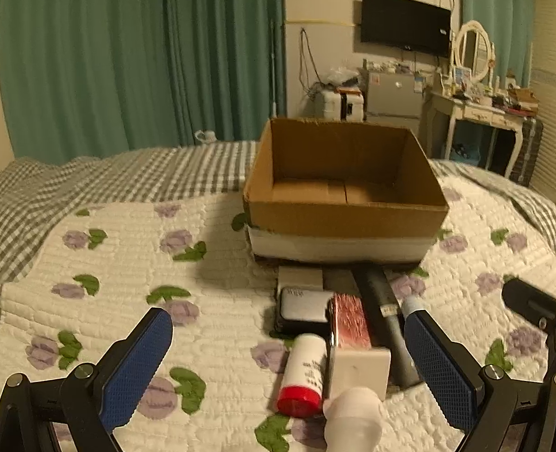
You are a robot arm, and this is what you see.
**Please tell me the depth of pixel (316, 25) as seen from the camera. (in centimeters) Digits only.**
170.4

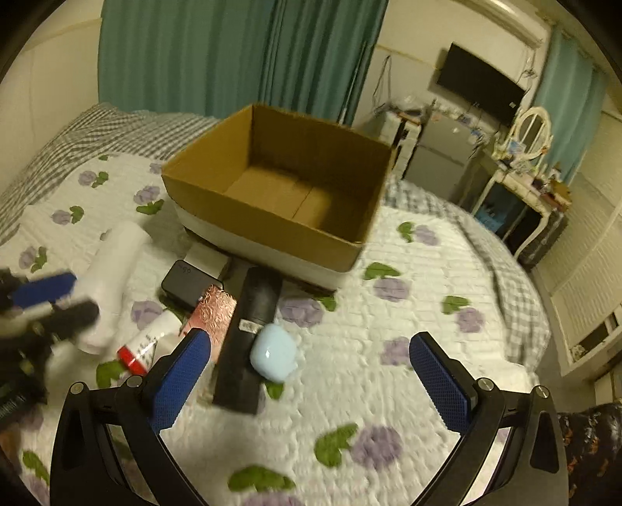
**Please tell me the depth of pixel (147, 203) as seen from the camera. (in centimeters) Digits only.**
30.3

